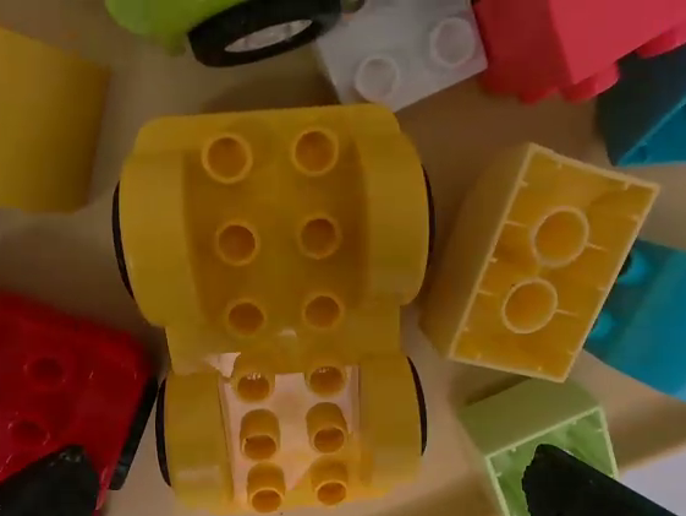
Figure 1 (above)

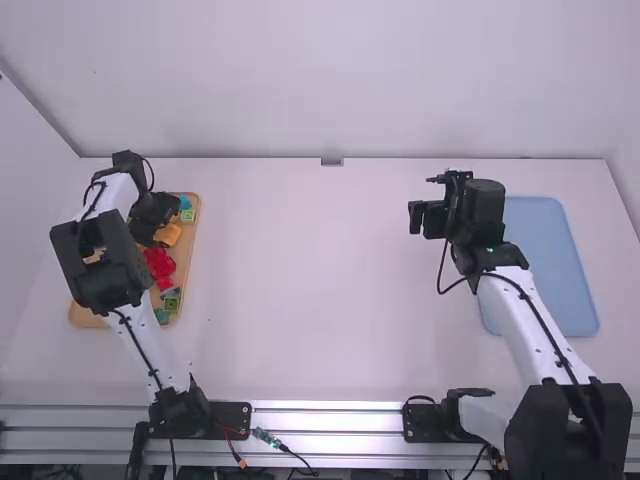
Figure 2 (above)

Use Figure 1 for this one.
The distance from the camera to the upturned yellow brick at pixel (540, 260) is 10.3 centimeters.
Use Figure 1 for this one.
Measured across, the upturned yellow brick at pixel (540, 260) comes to 3.6 centimeters.
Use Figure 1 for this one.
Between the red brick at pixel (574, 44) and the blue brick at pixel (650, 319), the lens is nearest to the red brick.
